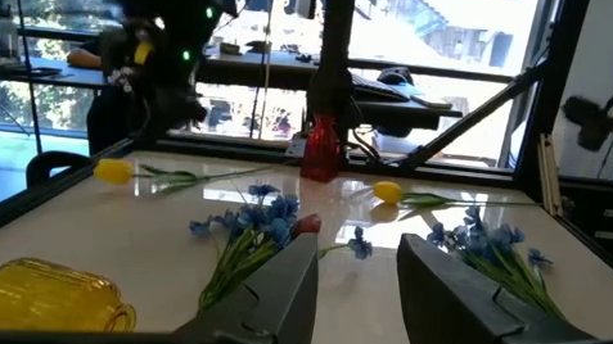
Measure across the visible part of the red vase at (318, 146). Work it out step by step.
True span ~ 5.9 cm
Edges: (306, 144), (340, 152)
Apparent span = sqrt((340 - 306)**2 + (152 - 144)**2) = 35 px
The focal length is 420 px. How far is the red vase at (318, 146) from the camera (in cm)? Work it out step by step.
Depth = focal length * true span / apparent span = 420 * 5.9 / 35 = 70.8 cm
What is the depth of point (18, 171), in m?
2.887
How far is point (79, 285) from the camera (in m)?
0.286
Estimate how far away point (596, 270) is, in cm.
50.2
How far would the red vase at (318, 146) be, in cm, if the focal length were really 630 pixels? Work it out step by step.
Depth = focal length * true span / apparent span = 630 * 5.9 / 35 = 106.2 cm
